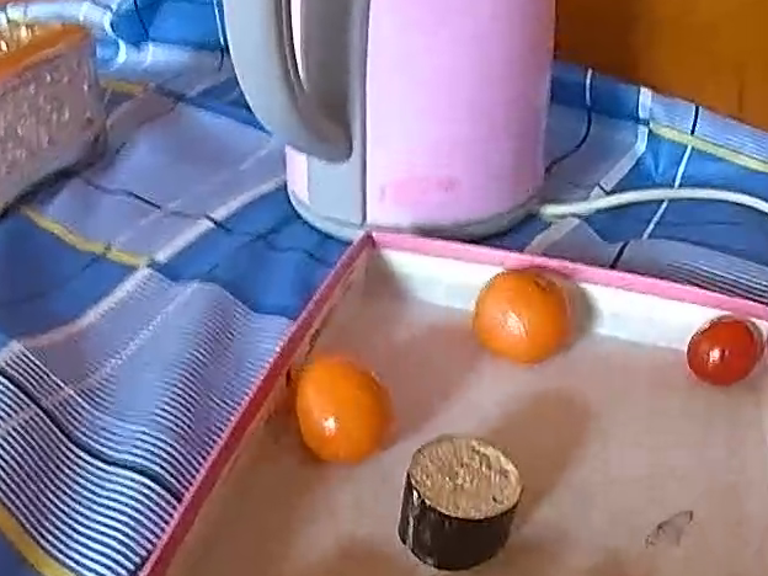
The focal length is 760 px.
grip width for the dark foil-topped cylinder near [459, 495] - 33 mm
